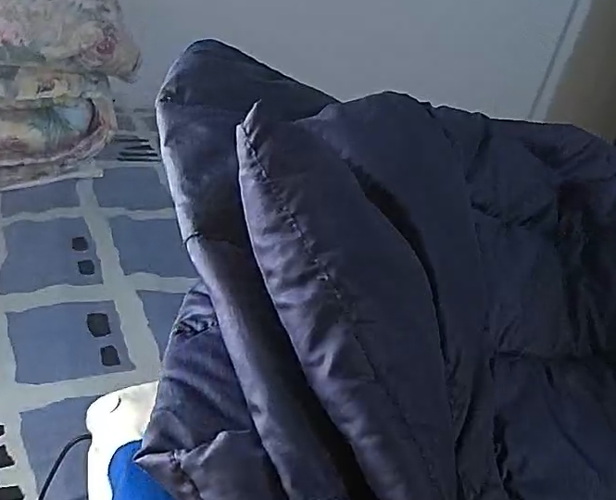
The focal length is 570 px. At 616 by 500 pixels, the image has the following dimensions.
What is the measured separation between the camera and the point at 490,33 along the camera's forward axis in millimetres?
1594

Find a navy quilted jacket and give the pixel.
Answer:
[472,303]

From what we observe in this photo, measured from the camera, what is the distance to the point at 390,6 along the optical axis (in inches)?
56.09

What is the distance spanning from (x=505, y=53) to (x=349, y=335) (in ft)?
5.936

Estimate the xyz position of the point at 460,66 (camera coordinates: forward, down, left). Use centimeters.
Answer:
(161.6, -56.9, -44.4)

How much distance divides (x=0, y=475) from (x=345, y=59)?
1.320 metres

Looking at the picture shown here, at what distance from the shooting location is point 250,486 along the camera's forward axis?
81 millimetres

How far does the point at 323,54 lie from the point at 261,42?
0.177m

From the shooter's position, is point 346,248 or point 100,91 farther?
point 100,91

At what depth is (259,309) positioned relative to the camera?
0.095 m

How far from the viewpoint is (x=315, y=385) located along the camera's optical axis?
0.085 meters

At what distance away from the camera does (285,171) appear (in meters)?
0.101

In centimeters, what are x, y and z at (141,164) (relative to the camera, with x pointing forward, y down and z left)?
(96.9, -15.6, 29.5)

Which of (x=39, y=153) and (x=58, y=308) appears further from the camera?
(x=39, y=153)

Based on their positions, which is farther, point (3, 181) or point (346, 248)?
point (3, 181)

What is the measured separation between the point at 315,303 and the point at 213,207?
34 millimetres

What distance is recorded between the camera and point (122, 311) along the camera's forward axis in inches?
22.95

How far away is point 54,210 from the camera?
741 millimetres
